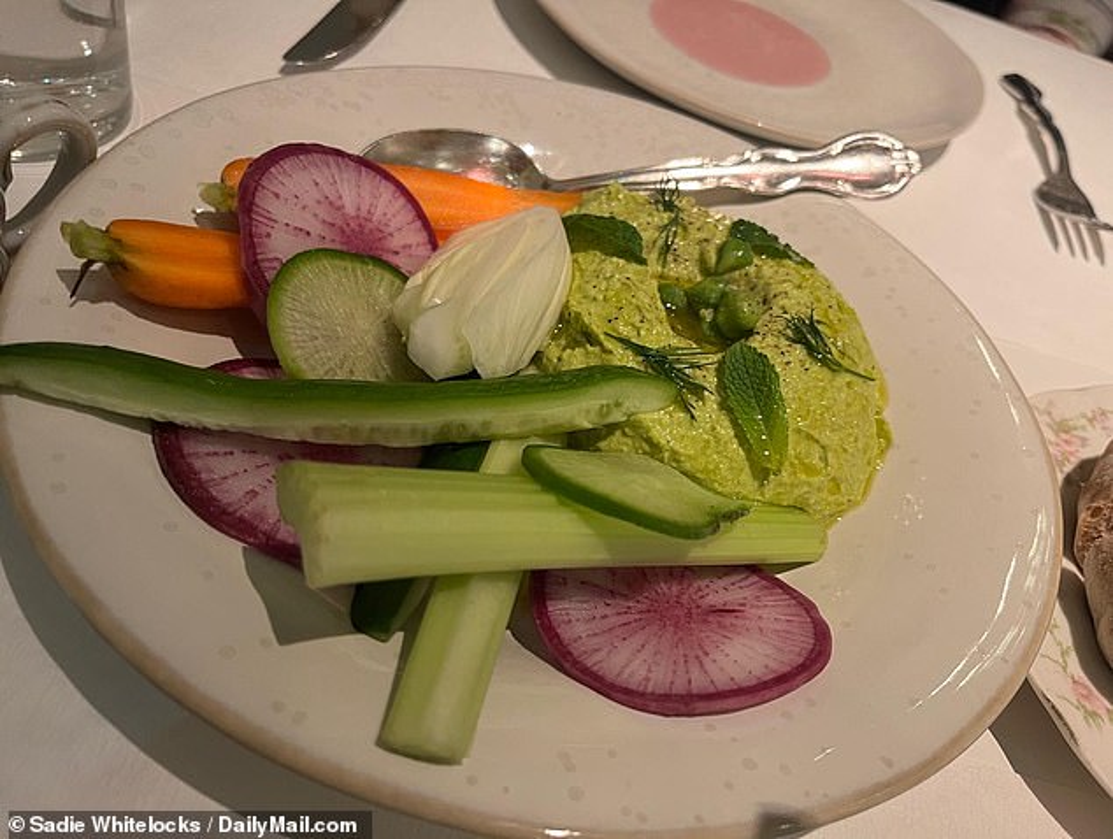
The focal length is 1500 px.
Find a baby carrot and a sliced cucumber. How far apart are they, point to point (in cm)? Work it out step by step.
Baby carrot: pixel (164, 262), depth ~ 39.5 cm
Sliced cucumber: pixel (632, 490), depth ~ 36.5 cm
Gap in the image plane ~ 13.5 cm
Depth gap = 39.5 - 36.5 = 3.0 cm
Total distance = sqrt(gap in the image plane**2 + depth gap**2) = sqrt(13.5**2 + 3.0**2) = 13.8 cm
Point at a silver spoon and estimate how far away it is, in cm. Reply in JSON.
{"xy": [738, 171], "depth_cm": 51.5}
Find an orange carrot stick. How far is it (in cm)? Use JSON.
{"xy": [446, 197], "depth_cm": 46.6}
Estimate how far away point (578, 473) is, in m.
0.36
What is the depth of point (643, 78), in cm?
57.3
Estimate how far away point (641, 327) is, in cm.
42.3
